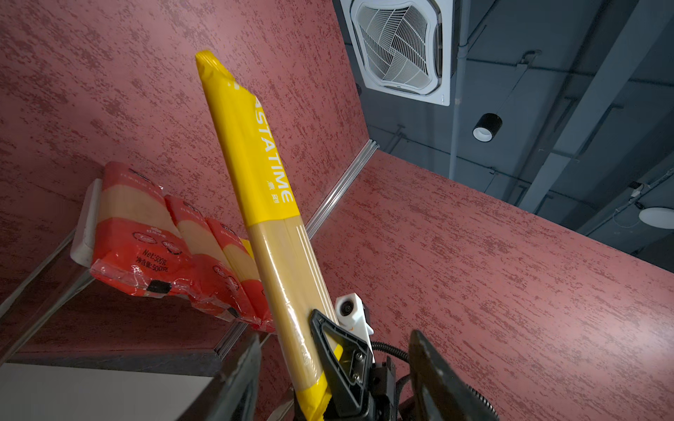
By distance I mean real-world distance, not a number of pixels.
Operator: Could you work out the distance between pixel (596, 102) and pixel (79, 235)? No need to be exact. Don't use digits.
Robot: Two hundred sixty-seven centimetres.
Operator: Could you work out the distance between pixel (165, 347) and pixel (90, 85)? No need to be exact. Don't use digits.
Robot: Sixty-four centimetres.
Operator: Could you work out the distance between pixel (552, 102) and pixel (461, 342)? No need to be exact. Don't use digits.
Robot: Two hundred eighty-one centimetres.
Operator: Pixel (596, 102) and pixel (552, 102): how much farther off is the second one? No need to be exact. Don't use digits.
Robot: Sixty-five centimetres.
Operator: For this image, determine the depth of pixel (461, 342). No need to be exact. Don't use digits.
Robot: Sixty-three centimetres.
